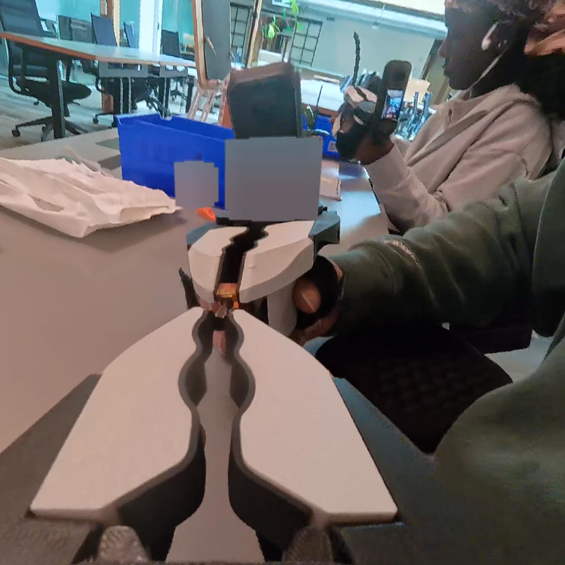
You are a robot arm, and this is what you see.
| farther item, the spot at pixel (x=99, y=114) vs the spot at pixel (x=405, y=474) | The spot at pixel (x=99, y=114) |
| depth reading for the spot at pixel (x=59, y=135) | 3030 millimeters |
| estimated 3D distance, the spot at pixel (x=333, y=506) to the spot at pixel (x=452, y=157) | 998 millimeters |
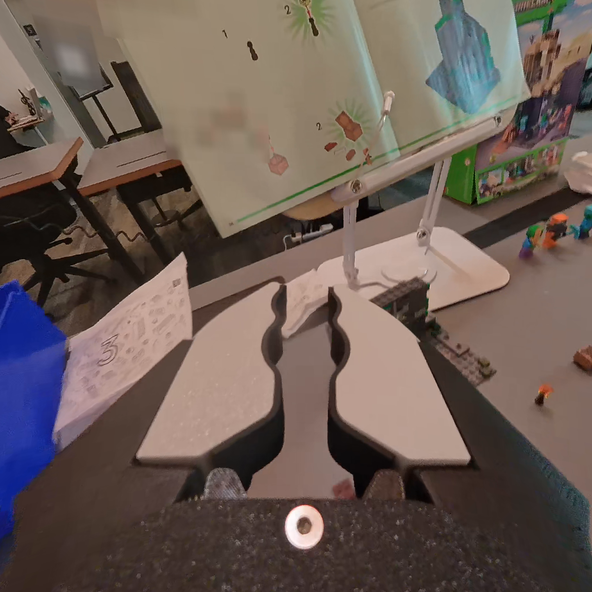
| depth reading for the spot at pixel (x=299, y=483) | 267 millimeters |
| estimated 3D distance, the spot at pixel (x=247, y=270) to the spot at pixel (x=383, y=438) | 492 millimeters |
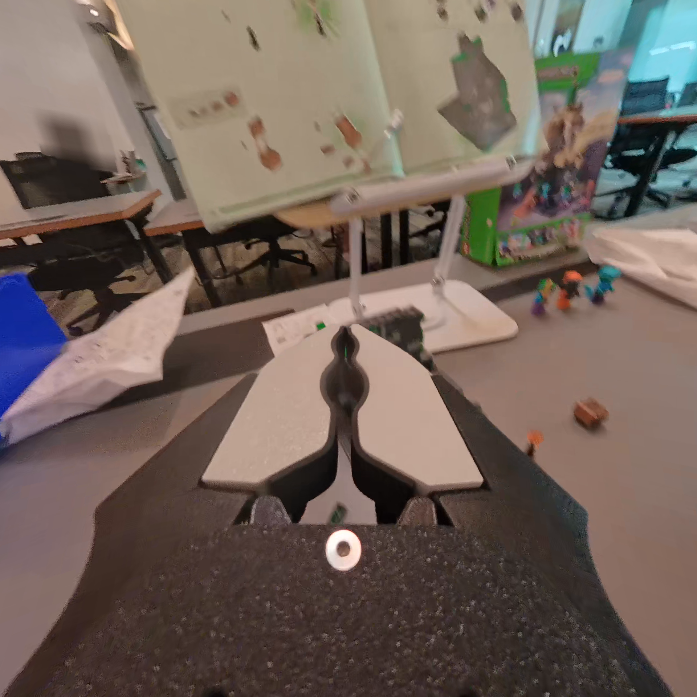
| depth reading for the spot at pixel (x=266, y=161) | 237 millimeters |
| estimated 3D distance, the spot at pixel (x=615, y=309) to the spot at pixel (x=239, y=339) | 498 millimeters |
